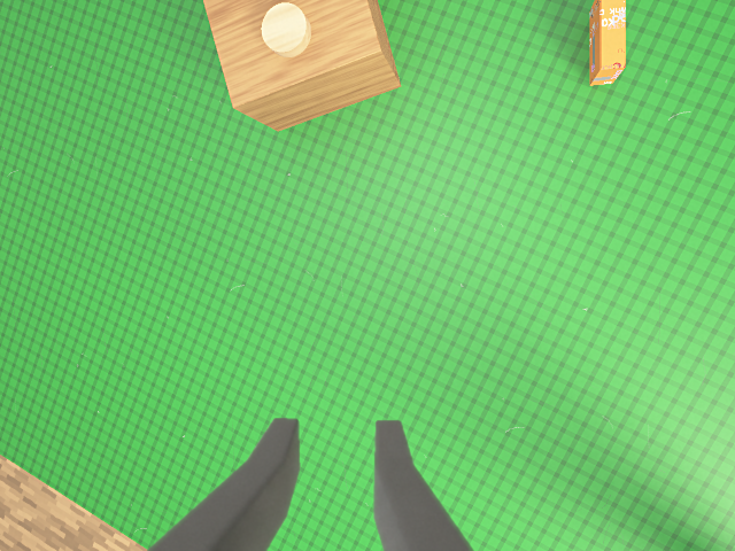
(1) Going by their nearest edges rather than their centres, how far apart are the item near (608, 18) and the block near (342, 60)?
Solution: 5.3 in
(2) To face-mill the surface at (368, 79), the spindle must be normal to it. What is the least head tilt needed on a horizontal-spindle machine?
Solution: 0°
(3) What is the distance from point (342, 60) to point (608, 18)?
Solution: 6.7 in
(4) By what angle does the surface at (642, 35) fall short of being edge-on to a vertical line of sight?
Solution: 90°
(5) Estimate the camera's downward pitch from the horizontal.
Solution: 76°
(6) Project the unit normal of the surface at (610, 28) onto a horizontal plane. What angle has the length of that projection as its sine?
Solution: 0°
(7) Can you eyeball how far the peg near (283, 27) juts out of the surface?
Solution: 0.4 in
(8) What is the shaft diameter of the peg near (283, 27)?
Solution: 1.2 in
